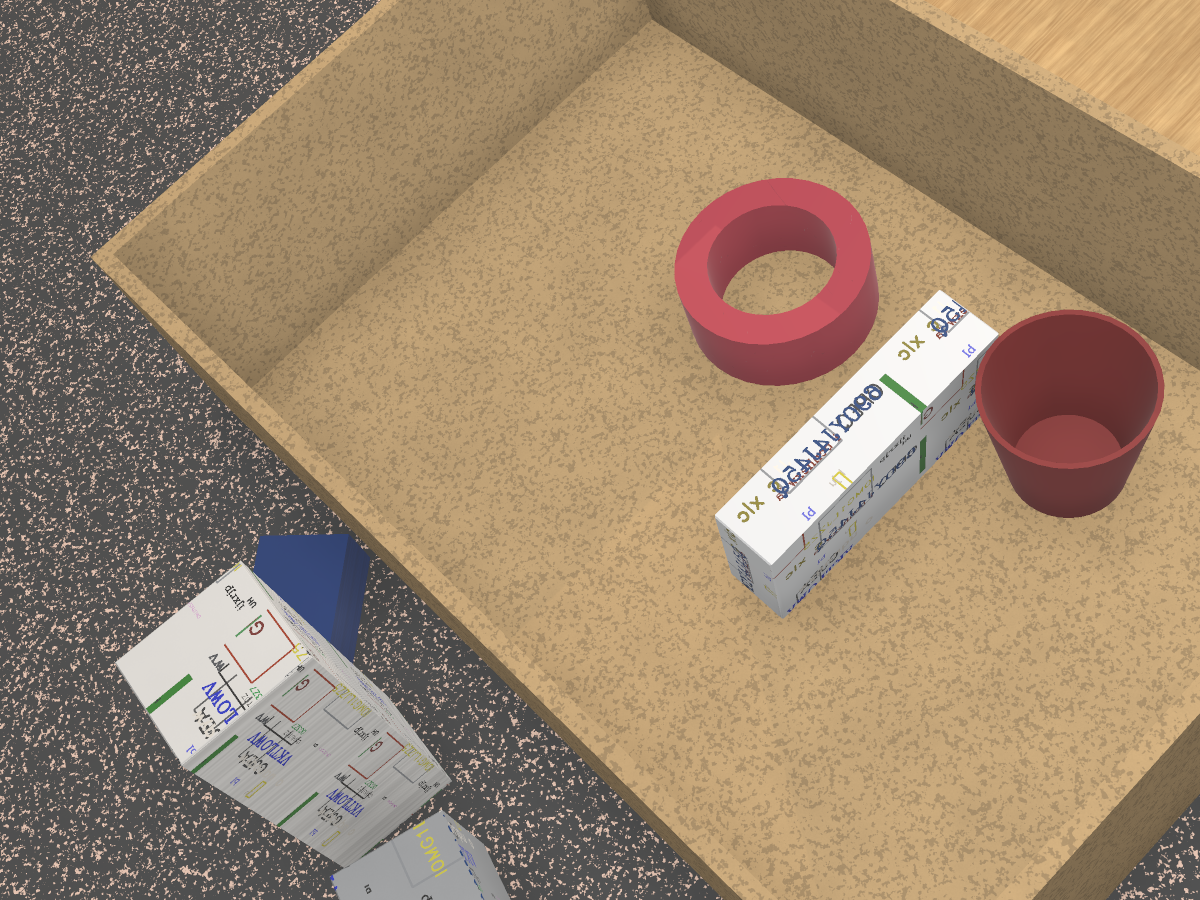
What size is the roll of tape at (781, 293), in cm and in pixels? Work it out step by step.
Physical size: about 12.4 cm
Opposite edges: (750, 183), (806, 380)
Size in pixels = sqrt((806 - 750)^2 + (380 - 183)^2) = 205 px
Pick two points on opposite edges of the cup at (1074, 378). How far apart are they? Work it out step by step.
Physical size: about 10.4 cm
Opposite edges: (1017, 493), (1106, 316)
Size in pixels = sqrt((1106 - 1017)^2 + (493 - 316)^2) = 198 px
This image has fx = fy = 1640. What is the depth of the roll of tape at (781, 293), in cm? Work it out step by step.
Distance from the camera = focal length * physical size / size in pixels = 1640 * 12.4 / 205 = 99.2 cm
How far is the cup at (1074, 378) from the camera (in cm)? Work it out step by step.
Distance from the camera = focal length * physical size / size in pixels = 1640 * 10.4 / 198 = 86.1 cm
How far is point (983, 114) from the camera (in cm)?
87.9
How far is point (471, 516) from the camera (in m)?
0.977
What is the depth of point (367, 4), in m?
1.201
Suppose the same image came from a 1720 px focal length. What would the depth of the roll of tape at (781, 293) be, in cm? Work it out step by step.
Distance from the camera = focal length * physical size / size in pixels = 1720 * 12.4 / 205 = 104.0 cm
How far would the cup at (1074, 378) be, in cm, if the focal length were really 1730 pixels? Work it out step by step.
Distance from the camera = focal length * physical size / size in pixels = 1730 * 10.4 / 198 = 90.9 cm
